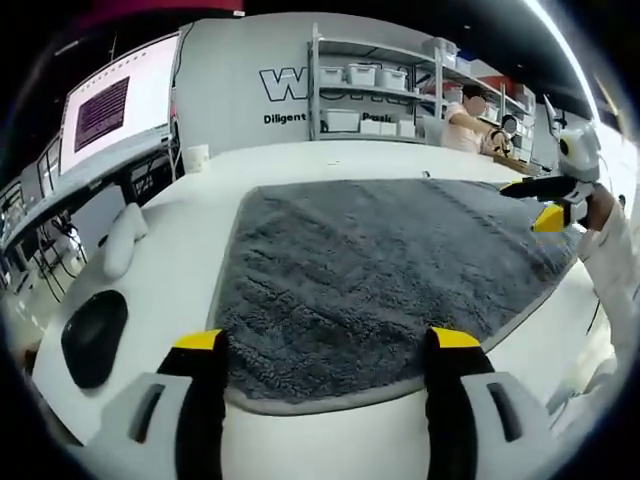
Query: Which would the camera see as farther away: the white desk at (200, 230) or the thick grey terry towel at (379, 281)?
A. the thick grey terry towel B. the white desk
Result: B. the white desk
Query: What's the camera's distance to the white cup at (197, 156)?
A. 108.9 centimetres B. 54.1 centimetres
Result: B. 54.1 centimetres
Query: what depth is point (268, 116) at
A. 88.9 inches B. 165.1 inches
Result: A. 88.9 inches
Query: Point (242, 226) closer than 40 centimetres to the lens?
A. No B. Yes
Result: B. Yes
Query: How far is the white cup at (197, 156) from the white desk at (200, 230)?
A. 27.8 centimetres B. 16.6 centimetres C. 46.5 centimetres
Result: C. 46.5 centimetres
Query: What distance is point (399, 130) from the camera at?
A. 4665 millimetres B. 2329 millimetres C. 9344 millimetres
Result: B. 2329 millimetres
